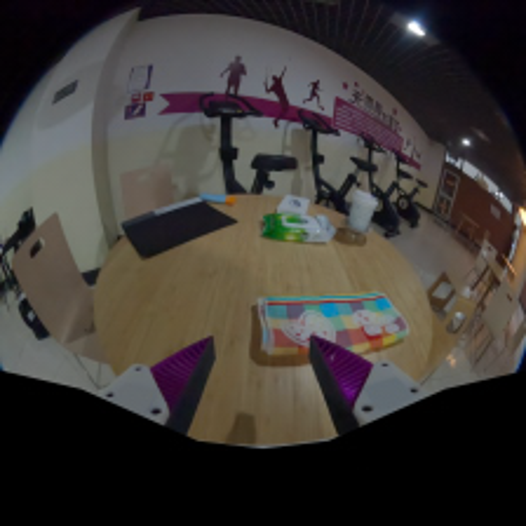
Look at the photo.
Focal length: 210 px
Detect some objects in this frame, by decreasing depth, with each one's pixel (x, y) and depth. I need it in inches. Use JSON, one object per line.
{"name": "black exercise bike", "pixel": [231, 106], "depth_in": 51.2}
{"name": "wooden chair", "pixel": [144, 191], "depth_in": 45.8}
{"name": "white tissue pack", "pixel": [290, 205], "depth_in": 29.5}
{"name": "green wet wipes package", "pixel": [278, 226], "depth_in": 23.0}
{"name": "white plastic cup", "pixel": [362, 207], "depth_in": 22.8}
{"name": "black mat", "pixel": [153, 233], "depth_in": 20.8}
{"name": "colorful checkered cloth", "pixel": [358, 322], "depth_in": 13.2}

